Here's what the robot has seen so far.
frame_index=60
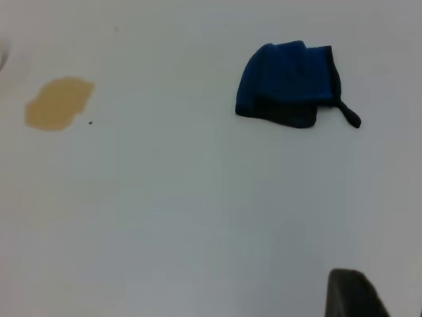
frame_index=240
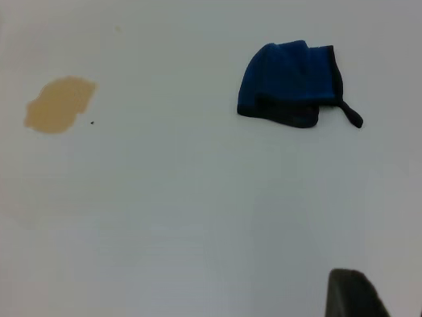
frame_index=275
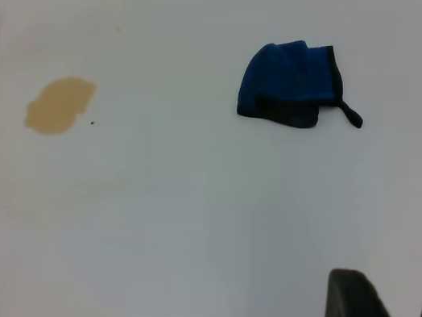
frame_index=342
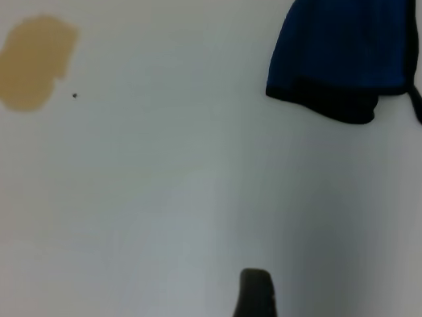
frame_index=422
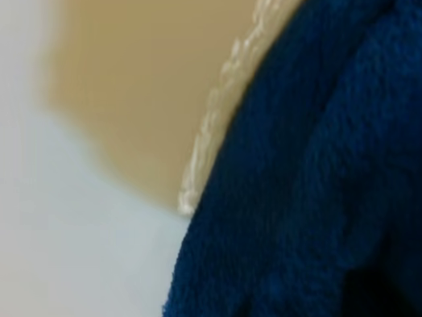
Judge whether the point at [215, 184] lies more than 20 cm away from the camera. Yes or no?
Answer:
No.
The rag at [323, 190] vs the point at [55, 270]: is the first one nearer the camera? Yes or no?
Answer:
Yes.
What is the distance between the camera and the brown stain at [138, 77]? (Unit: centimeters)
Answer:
About 12.0 cm.
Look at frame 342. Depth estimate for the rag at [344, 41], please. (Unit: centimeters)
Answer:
About 45.6 cm.
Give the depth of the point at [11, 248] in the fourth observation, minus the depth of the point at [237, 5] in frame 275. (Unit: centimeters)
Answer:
-26.4 cm.
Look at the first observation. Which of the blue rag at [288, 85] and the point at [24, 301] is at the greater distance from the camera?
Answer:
The blue rag at [288, 85].
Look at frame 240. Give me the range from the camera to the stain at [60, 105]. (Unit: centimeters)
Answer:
About 62.0 cm.
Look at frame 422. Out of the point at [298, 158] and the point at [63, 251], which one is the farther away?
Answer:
The point at [63, 251].
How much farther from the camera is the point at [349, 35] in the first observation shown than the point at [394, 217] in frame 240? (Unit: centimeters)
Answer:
15.3 cm.
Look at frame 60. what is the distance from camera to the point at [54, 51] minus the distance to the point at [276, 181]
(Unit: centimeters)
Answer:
About 11.8 cm.
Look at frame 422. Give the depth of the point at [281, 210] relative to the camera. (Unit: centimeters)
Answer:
About 12.6 cm.
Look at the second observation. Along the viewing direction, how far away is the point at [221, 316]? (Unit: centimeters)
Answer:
About 47.0 cm.
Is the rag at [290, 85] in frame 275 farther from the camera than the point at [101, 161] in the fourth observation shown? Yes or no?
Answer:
Yes.
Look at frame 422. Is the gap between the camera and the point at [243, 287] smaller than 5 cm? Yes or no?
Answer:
No.
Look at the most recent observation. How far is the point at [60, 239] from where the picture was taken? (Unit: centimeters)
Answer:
About 14.8 cm.
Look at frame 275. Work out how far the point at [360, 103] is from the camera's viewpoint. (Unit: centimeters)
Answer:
About 61.5 cm.
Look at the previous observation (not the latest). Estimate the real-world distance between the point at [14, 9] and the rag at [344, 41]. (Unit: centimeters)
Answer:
About 32.2 cm.
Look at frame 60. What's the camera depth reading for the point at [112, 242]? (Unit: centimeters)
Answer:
About 51.4 cm.
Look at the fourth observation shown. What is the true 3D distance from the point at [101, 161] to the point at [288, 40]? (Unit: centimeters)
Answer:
About 20.6 cm.
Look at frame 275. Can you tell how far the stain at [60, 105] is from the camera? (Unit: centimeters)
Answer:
About 62.0 cm.
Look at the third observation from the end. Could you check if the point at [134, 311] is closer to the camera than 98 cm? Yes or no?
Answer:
Yes.
